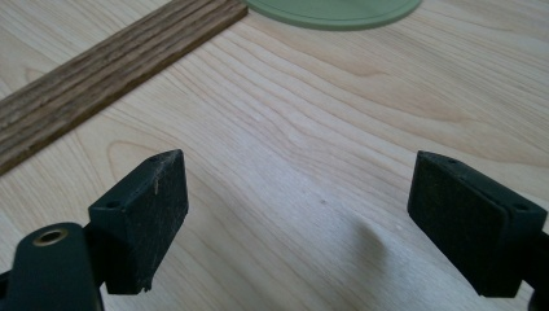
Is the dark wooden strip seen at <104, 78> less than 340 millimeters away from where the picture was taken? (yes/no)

yes

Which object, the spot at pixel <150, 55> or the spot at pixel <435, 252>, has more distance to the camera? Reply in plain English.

That would be the spot at pixel <150, 55>.

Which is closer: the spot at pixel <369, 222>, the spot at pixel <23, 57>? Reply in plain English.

It looks like the spot at pixel <369, 222> is nearer.

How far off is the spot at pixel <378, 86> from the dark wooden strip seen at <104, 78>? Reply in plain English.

148 millimeters

